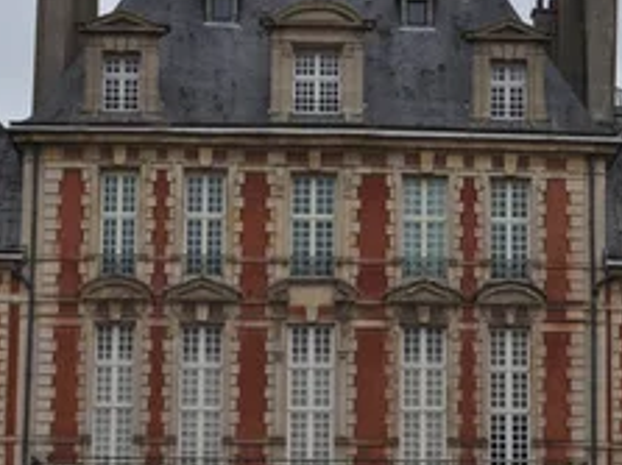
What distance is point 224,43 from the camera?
4410cm

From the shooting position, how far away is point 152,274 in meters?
42.2

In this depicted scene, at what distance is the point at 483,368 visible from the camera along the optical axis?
1652 inches

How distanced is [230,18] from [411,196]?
5329 mm

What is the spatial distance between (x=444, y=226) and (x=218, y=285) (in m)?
4.47

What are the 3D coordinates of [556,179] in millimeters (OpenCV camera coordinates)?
(4726, -1023, 42806)

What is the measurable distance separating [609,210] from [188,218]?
827 cm

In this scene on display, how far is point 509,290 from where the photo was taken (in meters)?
42.1

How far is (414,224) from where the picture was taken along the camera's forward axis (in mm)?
42629

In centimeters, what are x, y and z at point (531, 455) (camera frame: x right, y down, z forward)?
(416, 422, 4184)

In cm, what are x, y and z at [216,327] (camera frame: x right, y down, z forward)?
(-179, 179, 4207)

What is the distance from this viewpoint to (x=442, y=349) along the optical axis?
42033 mm

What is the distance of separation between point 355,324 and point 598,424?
4984 millimetres

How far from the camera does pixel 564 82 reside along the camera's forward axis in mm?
44227

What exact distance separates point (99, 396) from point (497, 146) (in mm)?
8953

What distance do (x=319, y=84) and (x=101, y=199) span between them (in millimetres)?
4721

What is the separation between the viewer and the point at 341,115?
42.7 metres

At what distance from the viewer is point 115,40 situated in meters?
43.0
